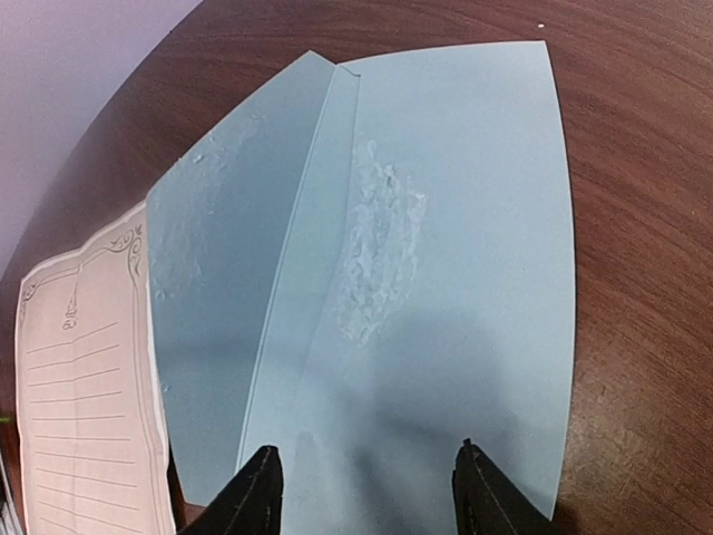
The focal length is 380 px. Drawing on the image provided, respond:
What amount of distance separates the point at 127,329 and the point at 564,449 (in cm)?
19.3

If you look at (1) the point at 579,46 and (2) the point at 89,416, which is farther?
(2) the point at 89,416

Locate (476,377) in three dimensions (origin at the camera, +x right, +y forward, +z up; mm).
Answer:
(35, 108, -34)

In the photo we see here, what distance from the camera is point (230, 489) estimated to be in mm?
68

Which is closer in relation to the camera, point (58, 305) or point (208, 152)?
point (208, 152)

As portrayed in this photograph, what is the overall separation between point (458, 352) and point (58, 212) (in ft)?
1.227

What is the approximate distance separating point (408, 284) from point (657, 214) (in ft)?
0.308

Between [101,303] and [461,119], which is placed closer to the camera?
[461,119]

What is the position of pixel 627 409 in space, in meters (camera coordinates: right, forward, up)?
(0.079, 0.087, -0.043)

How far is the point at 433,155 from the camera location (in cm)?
14.3

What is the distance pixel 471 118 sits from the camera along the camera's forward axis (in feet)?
0.471

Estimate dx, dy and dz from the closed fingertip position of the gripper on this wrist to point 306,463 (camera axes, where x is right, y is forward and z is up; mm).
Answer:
(-20, 24, -13)

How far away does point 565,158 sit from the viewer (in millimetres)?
122

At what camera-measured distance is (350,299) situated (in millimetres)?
133

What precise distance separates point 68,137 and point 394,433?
46.5 cm

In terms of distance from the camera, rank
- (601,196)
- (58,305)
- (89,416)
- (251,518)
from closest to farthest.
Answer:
(251,518), (601,196), (89,416), (58,305)

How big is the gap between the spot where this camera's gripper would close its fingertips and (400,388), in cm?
3.0

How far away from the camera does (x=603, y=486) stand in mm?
82

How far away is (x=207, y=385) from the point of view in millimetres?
124

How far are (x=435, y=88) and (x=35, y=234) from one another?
0.409 metres

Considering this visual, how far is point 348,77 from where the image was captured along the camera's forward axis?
0.593ft

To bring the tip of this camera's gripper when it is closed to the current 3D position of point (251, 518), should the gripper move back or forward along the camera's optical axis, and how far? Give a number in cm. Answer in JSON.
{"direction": "back", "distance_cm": 2.7}

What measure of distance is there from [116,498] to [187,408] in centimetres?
9.6

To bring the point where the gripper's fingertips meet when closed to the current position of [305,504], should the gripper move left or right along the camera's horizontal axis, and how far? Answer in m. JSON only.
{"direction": "left", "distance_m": 0.021}

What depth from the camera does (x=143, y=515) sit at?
0.130m

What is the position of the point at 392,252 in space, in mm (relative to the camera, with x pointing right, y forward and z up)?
(11, 134, 5)

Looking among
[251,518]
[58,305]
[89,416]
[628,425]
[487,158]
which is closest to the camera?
[251,518]
